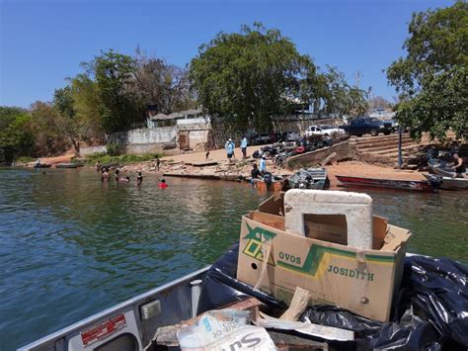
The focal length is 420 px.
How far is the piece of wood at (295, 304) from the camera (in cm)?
382.8
